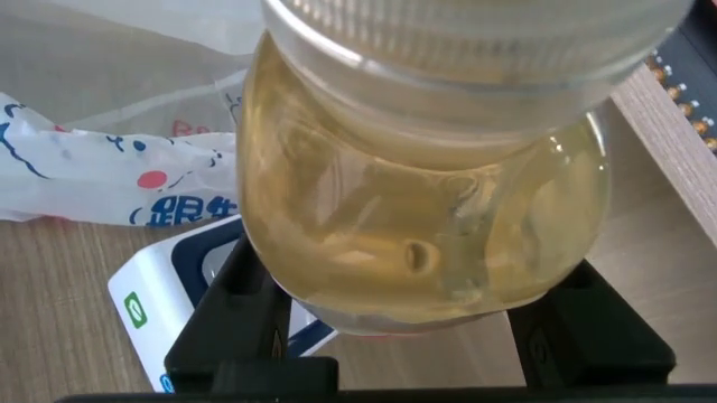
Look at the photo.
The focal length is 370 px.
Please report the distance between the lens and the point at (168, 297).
6.9 inches.
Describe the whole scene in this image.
A clear bottle of yellowish liquid with a ribbed, translucent cap is between the black jaws of a gripper. Below it is a wood-grain surface with a white and dark blue object on it. A white plastic wrapper or bag with blue and red printing lies to the left.
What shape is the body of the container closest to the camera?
It is rounded, with curved sides.
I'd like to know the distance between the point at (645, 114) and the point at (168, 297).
13.1 inches.
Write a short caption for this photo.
Gripper around a clear bottle
